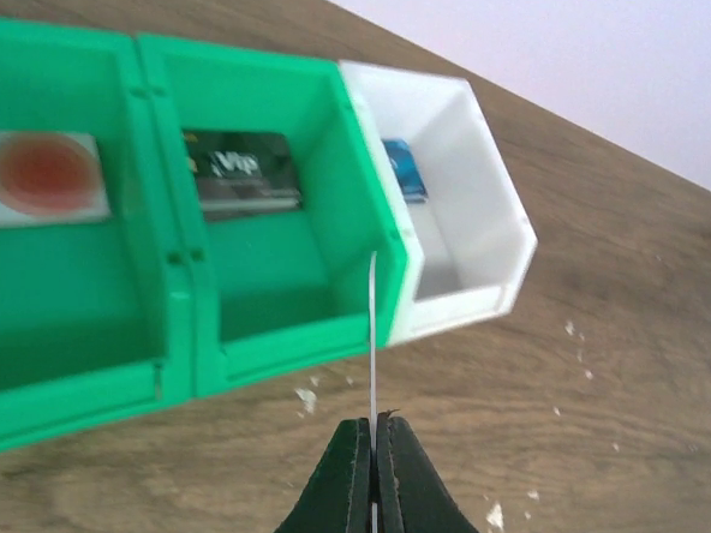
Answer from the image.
Q: How far does the spot at pixel [625, 454] lie from the point of view of this shot? Give it in m.
A: About 0.410 m
Q: Depth of the spot at pixel [235, 425] from the viewer? Give it in m.
A: About 0.269 m
Q: Depth order question: does the spot at pixel [431, 394] come after the spot at pixel [135, 495] going away from the camera? Yes or no?
A: Yes
Q: Tell me the distance from the viewpoint to the spot at pixel [89, 237]. Give it in m.
A: About 0.269 m
